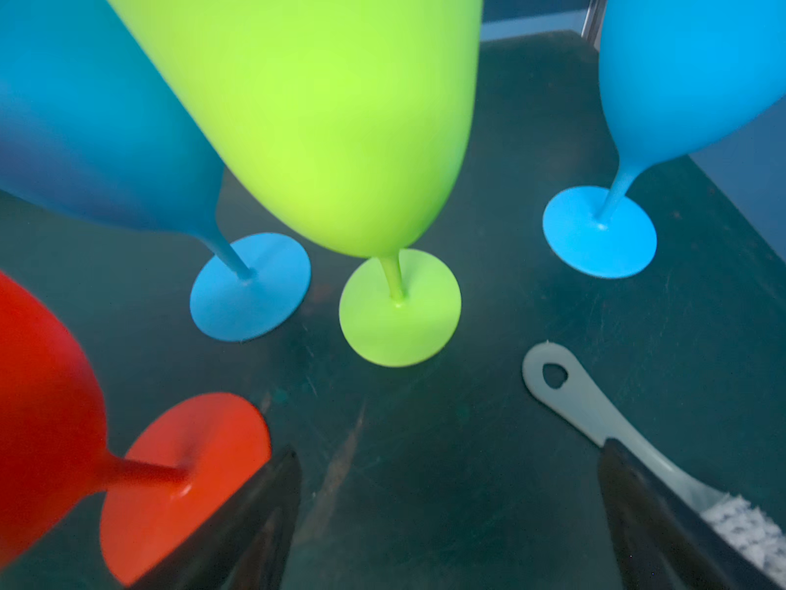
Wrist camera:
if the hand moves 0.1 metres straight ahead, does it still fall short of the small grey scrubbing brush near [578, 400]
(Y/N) N
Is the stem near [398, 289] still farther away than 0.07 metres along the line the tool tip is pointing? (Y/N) Y
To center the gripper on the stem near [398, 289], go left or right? The answer is left.
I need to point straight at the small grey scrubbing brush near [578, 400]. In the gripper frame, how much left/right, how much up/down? To center the small grey scrubbing brush near [578, 400] on the tool axis, the gripper moves 0.071 metres to the right and 0.044 metres down.
